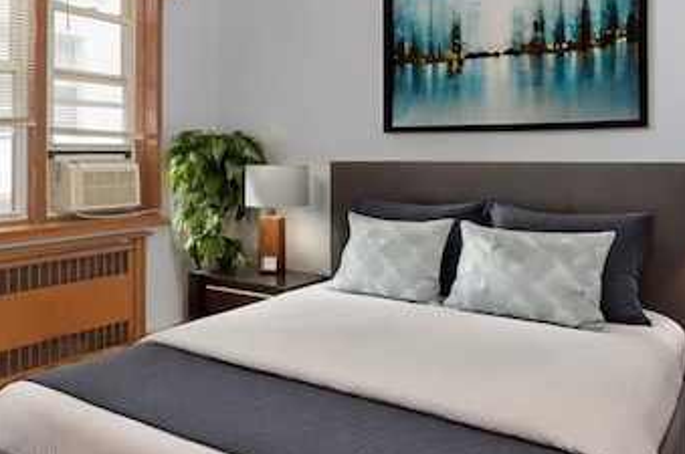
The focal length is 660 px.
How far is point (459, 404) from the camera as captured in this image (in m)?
1.78

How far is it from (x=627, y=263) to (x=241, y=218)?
8.27 feet

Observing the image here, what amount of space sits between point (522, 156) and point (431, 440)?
207cm

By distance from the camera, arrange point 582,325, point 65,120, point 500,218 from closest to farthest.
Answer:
point 582,325
point 500,218
point 65,120

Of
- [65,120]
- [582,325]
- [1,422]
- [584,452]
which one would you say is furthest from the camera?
[65,120]

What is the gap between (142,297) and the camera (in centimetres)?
418

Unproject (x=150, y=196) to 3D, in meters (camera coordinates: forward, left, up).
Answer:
(4.24, 1.25, 0.21)

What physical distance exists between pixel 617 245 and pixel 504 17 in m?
1.30

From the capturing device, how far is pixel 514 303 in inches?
104

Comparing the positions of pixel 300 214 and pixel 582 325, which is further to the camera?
pixel 300 214

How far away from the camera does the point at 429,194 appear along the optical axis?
11.6 ft

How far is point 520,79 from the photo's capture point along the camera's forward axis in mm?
3308

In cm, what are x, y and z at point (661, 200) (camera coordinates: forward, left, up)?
(293, -139, 13)

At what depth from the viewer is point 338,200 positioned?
3879 millimetres

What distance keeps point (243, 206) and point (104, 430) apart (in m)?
2.79

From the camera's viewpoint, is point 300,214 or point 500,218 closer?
point 500,218

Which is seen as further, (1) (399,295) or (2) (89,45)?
(2) (89,45)

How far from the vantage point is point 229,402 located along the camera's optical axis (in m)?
1.85

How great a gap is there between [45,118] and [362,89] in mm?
1824

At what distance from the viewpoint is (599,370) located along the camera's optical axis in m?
2.07

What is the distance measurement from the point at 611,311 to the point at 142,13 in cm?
320

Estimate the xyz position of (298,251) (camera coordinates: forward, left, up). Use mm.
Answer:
(4259, 290, -142)

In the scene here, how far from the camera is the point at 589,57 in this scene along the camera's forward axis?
3.11 m
